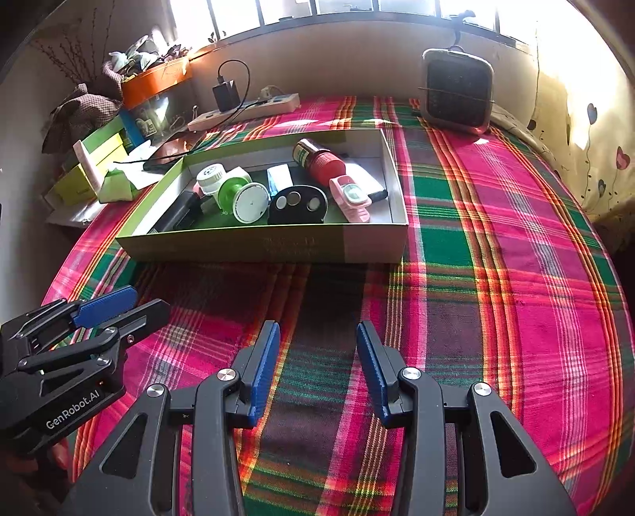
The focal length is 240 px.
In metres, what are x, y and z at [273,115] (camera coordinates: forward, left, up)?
(0.408, 0.084, 0.296)

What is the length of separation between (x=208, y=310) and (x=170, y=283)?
0.051 meters

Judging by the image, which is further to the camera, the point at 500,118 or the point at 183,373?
the point at 500,118

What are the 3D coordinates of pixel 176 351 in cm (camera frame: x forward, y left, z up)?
(13.6, 9.3, -5.7)

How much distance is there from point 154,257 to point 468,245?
0.257 m

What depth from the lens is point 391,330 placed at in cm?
12.9

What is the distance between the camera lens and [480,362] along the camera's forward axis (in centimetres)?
10.7

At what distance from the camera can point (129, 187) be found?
0.272 m

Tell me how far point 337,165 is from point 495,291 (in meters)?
0.158

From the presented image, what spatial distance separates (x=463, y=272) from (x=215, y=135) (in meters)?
0.461

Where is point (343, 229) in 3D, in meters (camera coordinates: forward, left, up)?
(0.135, -0.015, 0.021)

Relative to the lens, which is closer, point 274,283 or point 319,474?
point 319,474

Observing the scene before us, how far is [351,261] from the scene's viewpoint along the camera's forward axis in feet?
0.521

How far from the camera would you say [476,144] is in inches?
10.36

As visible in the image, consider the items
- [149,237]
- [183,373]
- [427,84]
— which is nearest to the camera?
[183,373]

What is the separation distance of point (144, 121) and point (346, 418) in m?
0.770

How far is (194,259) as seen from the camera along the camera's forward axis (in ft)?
0.578

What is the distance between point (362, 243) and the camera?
14.4 centimetres

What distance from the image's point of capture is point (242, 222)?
0.191 meters

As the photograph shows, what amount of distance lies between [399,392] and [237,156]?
27.5cm

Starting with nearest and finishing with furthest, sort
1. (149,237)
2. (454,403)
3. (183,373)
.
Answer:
(454,403), (183,373), (149,237)

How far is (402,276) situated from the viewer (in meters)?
0.150

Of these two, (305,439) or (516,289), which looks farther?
(516,289)
